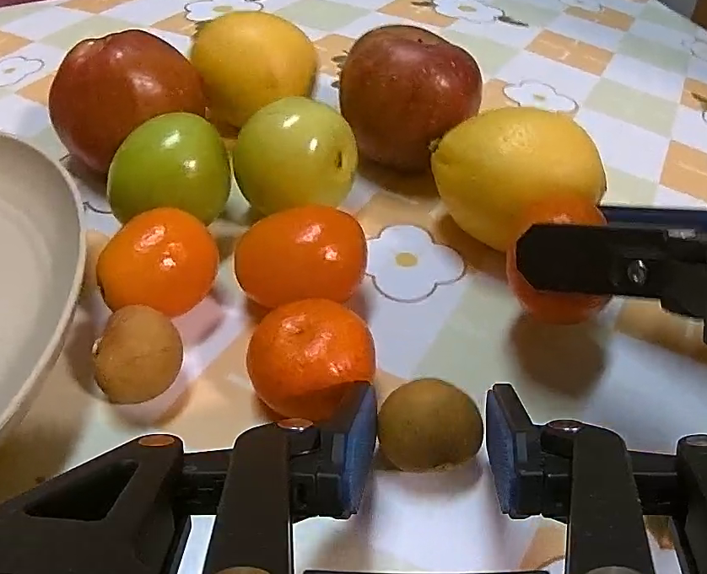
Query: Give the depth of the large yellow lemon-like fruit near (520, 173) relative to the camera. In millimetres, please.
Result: 210 mm.
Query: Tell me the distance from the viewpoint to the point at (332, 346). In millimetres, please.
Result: 166 mm.
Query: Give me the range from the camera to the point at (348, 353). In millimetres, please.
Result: 166 mm.
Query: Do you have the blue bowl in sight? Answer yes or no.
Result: No.
